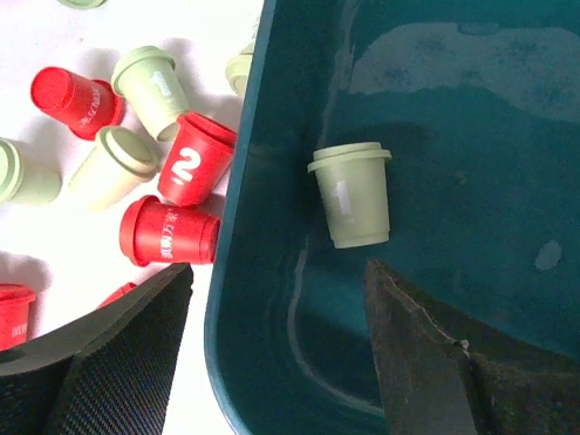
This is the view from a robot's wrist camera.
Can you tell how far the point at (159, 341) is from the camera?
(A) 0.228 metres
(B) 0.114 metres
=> B
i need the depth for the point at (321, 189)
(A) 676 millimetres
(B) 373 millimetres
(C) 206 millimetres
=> C
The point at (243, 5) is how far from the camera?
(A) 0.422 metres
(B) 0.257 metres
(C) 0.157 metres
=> B
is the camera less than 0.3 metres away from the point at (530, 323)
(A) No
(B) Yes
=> B
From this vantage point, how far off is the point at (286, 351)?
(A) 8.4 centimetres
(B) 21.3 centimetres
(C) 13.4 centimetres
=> B
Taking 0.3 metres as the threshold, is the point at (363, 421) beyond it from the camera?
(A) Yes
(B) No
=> B
